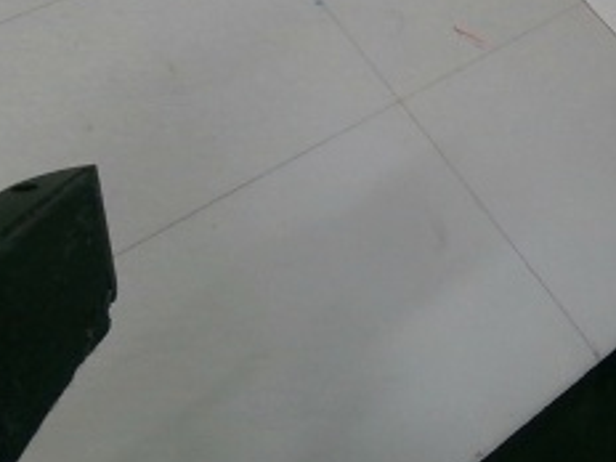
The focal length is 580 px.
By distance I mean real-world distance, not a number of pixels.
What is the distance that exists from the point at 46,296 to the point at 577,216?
16.9 centimetres

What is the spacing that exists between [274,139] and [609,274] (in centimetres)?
11.8

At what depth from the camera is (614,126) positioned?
203 millimetres

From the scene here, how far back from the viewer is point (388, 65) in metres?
0.205

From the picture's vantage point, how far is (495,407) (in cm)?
16.3

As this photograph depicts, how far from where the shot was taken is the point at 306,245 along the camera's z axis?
17.8cm

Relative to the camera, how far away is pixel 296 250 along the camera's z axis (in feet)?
0.579

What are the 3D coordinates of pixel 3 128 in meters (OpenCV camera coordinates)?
(-0.093, -0.031, 0.184)

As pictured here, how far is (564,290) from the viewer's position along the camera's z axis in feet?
0.584

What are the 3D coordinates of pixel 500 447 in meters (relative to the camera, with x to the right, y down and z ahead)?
(0.055, 0.062, 0.160)

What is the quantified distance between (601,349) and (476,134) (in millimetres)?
82

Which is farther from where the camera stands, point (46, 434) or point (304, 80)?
point (304, 80)

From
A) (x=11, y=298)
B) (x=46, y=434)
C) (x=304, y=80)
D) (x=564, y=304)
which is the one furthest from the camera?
(x=304, y=80)

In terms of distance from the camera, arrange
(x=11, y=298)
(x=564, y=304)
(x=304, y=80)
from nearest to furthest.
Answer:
1. (x=11, y=298)
2. (x=564, y=304)
3. (x=304, y=80)

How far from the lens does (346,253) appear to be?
17.8cm

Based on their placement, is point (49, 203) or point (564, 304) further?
point (564, 304)

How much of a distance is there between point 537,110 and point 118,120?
144mm

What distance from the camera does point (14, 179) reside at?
17.8 centimetres

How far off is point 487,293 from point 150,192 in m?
0.109

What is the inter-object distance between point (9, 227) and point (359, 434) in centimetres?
11.6

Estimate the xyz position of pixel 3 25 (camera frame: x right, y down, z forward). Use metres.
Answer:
(-0.100, -0.068, 0.198)

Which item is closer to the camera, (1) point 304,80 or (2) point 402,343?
(2) point 402,343

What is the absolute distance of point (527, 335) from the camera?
0.564 feet
